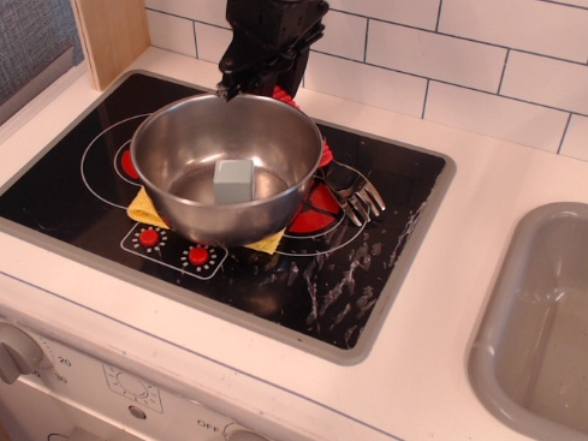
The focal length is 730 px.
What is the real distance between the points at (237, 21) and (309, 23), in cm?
5.0
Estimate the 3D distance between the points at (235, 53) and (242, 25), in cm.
2.6
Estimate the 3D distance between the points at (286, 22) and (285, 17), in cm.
0.6
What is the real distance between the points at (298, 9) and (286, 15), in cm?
1.2
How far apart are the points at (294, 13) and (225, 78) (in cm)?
6.0
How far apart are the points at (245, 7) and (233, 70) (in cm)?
4.4
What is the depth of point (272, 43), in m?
0.475
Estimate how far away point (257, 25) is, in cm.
47.4
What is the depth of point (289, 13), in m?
0.460
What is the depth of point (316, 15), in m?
0.505
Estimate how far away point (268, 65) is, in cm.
50.0
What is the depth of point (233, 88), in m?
0.481
